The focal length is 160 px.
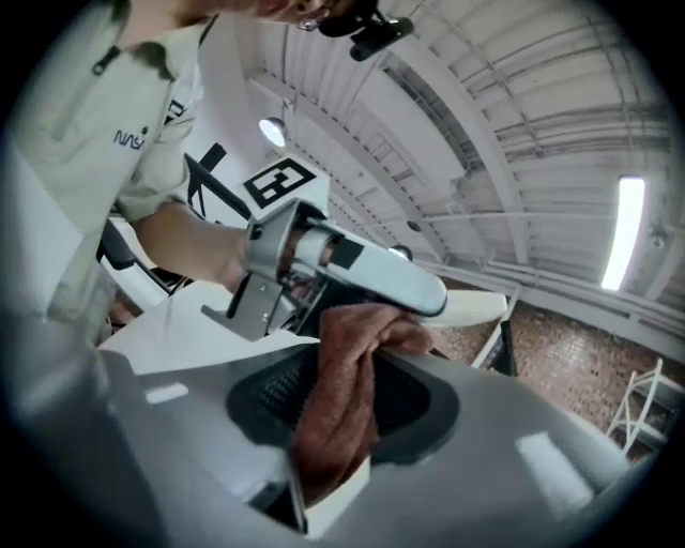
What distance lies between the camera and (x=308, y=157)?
3883mm

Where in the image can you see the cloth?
(346,391)

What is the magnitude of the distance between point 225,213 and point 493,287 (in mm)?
6346

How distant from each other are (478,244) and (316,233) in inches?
118.67

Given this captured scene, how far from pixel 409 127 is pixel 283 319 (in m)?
2.106

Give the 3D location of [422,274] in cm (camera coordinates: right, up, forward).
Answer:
(4.6, -0.4, 9.1)

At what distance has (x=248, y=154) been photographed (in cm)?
407.4

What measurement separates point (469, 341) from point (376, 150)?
3.485m

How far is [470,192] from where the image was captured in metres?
1.737

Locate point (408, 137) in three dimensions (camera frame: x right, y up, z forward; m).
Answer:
(0.714, 1.466, 1.460)

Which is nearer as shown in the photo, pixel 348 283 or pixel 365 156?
pixel 348 283

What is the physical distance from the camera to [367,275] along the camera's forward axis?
0.091 m

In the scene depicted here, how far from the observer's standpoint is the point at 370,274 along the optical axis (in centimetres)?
9.1

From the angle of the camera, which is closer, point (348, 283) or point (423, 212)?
point (348, 283)

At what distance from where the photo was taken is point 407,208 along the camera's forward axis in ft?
9.419

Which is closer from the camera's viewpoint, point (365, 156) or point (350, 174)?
point (365, 156)

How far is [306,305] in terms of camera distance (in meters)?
0.122

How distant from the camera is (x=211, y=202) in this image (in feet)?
11.624
